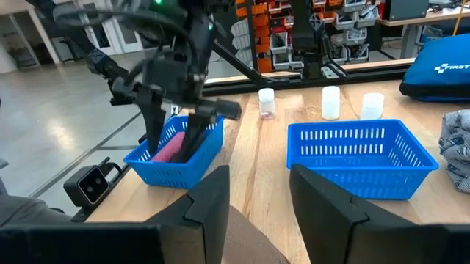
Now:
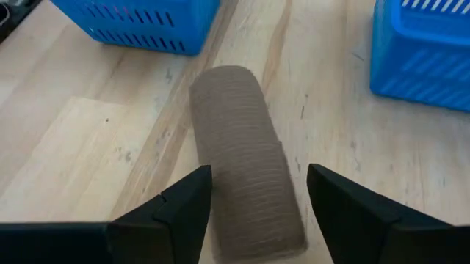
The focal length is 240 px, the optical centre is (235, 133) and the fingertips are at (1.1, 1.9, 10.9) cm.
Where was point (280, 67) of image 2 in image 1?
[254, 192]
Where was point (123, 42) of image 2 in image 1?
[159, 184]
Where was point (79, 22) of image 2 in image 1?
[141, 176]
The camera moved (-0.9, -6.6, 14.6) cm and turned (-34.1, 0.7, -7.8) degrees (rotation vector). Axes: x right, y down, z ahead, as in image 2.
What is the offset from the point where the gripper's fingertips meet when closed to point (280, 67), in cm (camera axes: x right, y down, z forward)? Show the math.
Same point in image 1: (254, 192)
Lens distortion: small
Without the rotation = (254, 192) rotated by (34.1, -0.7, 7.8) degrees = (253, 47)
Disparity in x = 253 - 280 = -27 px
Pixels from centre = 253 - 235 = 18 px
Depth = (focal length × move right - pixels from centre × move ahead) / disparity = (240 × (-0.9) - 18 × 14.6) / (-27) = (-216 - 262.8) / (-27) = -478.8 / (-27) = 17.7 cm
Right of the camera = (x - centre x) × depth / focal length = (280 - 235) × 17.7 / 240 = 3.3 cm
Down from the camera = (y - centre y) × depth / focal length = (67 - 133) × 17.7 / 240 = -4.9 cm
From the fingertips = (right, down, depth) - fingertips = (3.3, -4.9, 17.7) - (1.1, 1.9, 10.9) = (2.2, -6.8, 6.8) cm
Is that point where the fingertips would close? no
